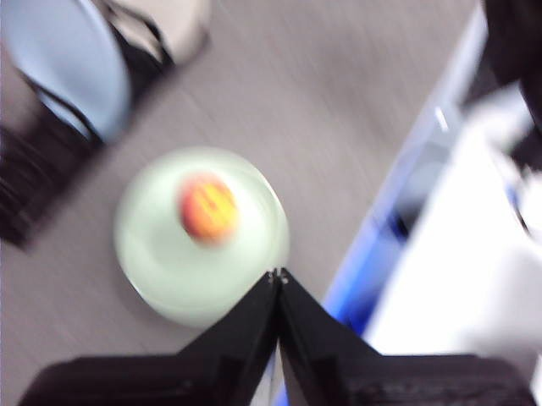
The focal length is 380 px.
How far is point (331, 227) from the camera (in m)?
0.49
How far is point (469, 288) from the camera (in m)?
0.46
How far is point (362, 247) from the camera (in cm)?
48.2
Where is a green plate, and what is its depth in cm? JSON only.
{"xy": [190, 281], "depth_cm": 47.1}
